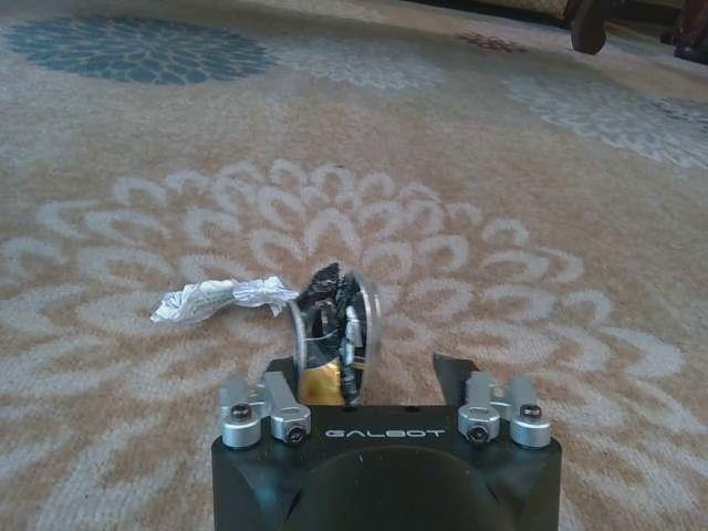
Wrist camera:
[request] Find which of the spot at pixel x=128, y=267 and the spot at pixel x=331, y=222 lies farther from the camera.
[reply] the spot at pixel x=331, y=222
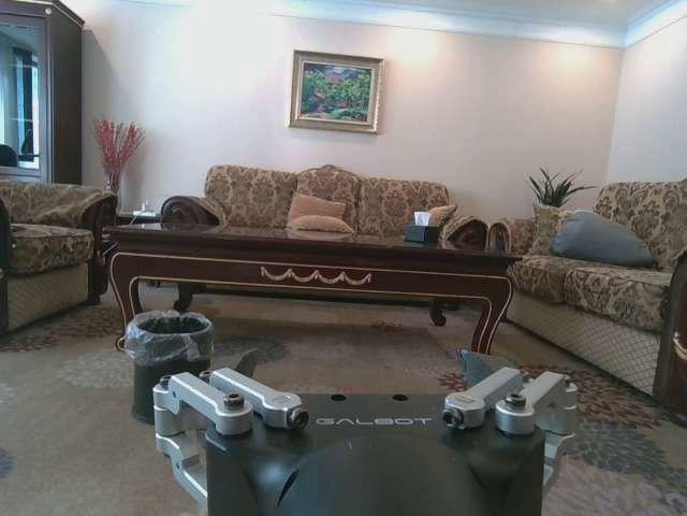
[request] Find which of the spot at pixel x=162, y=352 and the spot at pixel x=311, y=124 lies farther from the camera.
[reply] the spot at pixel x=311, y=124
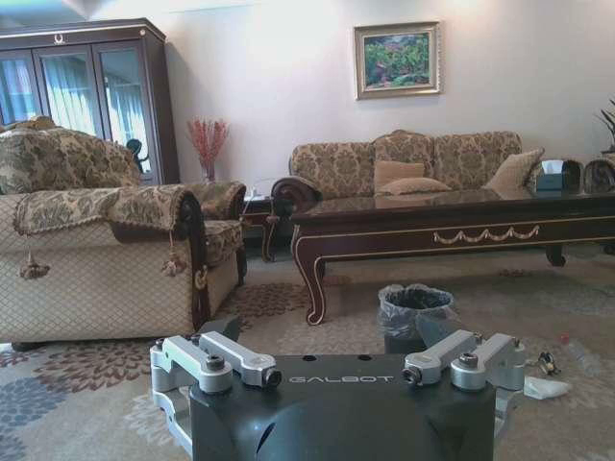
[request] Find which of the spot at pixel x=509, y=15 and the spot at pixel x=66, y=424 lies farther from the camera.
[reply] the spot at pixel x=509, y=15
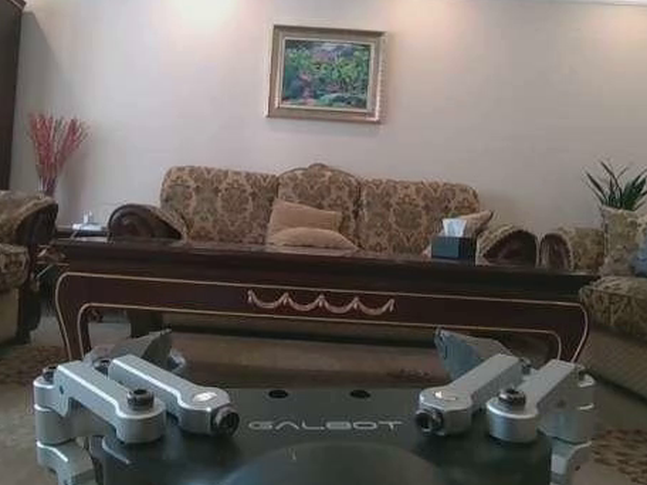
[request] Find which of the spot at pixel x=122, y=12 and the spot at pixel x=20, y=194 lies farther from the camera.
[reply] the spot at pixel x=122, y=12
